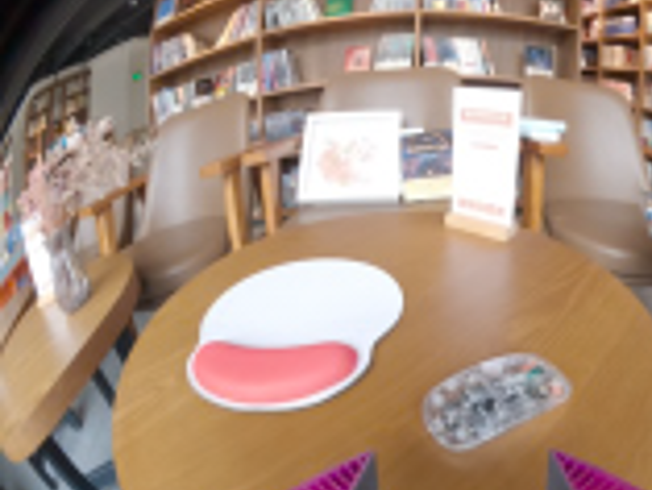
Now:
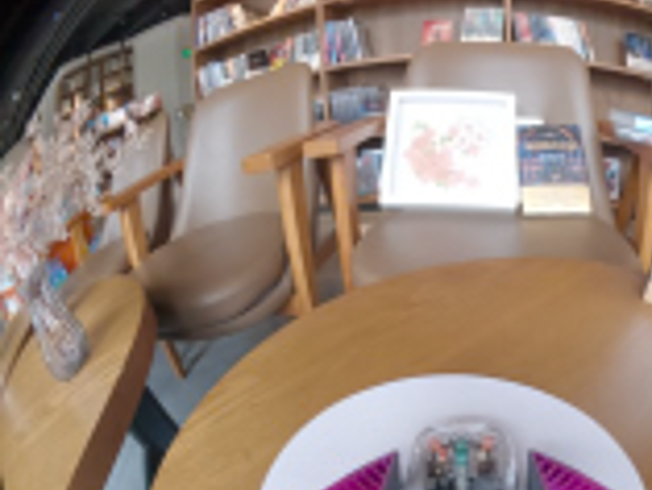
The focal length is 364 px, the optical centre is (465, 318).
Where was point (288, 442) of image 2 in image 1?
[225, 293]
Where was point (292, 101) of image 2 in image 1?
[233, 125]
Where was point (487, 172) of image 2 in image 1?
[377, 172]
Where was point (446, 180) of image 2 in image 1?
[346, 180]
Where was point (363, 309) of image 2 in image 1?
[272, 242]
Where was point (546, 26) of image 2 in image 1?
[450, 48]
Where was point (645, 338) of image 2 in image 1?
[436, 241]
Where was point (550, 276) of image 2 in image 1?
[387, 219]
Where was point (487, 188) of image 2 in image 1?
[377, 184]
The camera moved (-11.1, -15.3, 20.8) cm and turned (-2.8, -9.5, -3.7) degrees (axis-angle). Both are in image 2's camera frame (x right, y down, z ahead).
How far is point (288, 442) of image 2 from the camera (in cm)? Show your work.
Same point in image 1: (225, 293)
Lens distortion: too large to triangulate
Depth by eye ≈ 21.8 cm
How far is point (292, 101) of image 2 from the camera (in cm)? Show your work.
Same point in image 1: (233, 125)
Lens distortion: too large to triangulate
Depth by eye ≈ 77.1 cm
